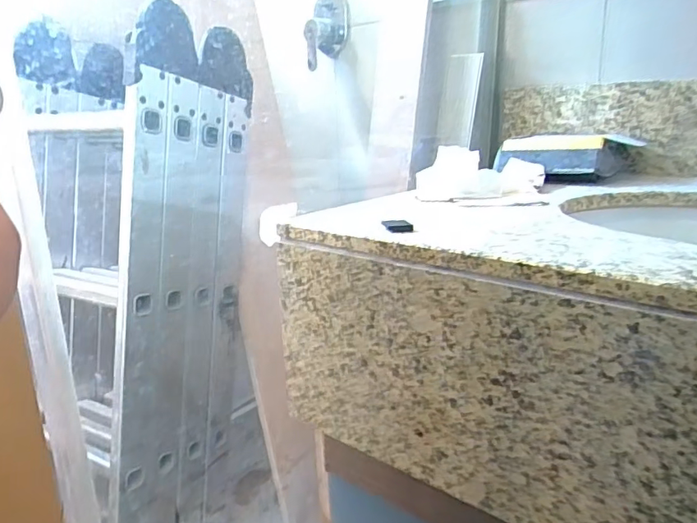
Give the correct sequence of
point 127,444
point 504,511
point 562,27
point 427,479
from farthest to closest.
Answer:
point 562,27
point 127,444
point 427,479
point 504,511

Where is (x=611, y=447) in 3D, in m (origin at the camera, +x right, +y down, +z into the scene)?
(0.198, 0.140, 0.405)

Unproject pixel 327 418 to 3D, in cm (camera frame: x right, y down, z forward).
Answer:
(-2.5, 18.1, 62.0)

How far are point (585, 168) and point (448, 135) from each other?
30.0 centimetres

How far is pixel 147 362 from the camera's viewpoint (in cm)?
84.4

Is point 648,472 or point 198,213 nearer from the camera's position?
point 648,472

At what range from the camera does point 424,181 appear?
2.551 ft

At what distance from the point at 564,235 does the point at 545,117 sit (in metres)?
0.54

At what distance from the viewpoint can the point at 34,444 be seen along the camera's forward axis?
1.432ft

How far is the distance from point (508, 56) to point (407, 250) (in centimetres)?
66.8

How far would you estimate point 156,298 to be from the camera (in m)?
0.85

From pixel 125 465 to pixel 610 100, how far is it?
0.97m

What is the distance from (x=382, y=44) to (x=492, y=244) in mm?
685

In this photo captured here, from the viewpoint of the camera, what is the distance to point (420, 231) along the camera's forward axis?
0.53m

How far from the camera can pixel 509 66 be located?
3.261 feet

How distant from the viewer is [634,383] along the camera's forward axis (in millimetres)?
384

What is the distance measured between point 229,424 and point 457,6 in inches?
34.85

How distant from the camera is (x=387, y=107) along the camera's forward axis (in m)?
1.02

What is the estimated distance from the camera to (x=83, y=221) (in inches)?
42.23

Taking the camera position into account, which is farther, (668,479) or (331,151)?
(331,151)

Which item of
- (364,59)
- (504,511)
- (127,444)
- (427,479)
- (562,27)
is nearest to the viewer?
(504,511)

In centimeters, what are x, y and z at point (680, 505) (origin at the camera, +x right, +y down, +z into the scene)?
(23.6, 17.3, 38.0)

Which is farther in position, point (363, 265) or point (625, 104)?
point (625, 104)
